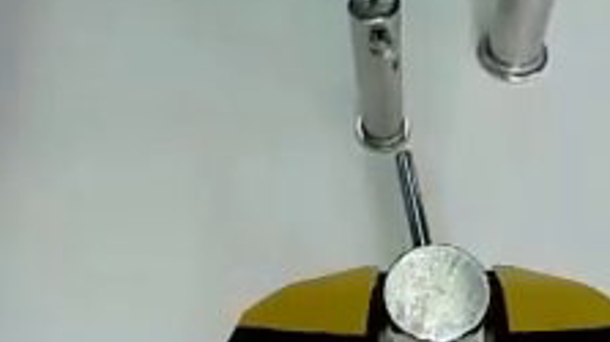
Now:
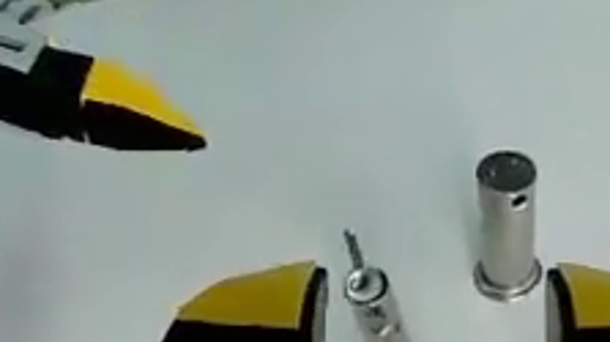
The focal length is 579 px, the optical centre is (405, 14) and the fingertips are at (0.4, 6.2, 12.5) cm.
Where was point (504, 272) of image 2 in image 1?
[511, 47]
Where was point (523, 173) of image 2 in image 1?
out of view
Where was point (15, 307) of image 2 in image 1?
out of view
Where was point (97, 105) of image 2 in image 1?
out of view
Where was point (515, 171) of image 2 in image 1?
out of view
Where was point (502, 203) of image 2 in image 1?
out of view
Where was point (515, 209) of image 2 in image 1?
out of view
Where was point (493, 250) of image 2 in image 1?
[505, 21]
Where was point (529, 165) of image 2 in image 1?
out of view
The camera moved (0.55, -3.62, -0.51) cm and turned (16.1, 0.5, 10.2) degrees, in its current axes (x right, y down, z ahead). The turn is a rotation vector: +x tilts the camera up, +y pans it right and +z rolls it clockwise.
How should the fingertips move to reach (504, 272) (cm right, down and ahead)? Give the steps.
Same point in image 1: (511, 47)
Lens distortion: too large to triangulate
Estimated depth: about 19.7 cm
Right of the camera: about 3.7 cm
Down from the camera: about 9.5 cm
Offset = (right, down, depth) - fingertips = (3.7, 9.5, 19.7) - (0.4, 6.2, 12.5) = (3.3, 3.3, 7.2) cm
If I closed now, would that point be between the fingertips? no
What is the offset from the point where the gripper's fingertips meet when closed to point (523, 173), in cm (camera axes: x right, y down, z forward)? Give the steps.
Same point in image 1: out of view, so can't triangulate
Estimated depth: about 17.8 cm
Right of the camera: about 3.8 cm
Down from the camera: about 5.1 cm
Offset = (right, down, depth) - fingertips = (3.8, 5.1, 17.8) - (0.4, 6.2, 12.5) = (3.4, -1.1, 5.3) cm
If I closed now, would that point be between the fingertips? no
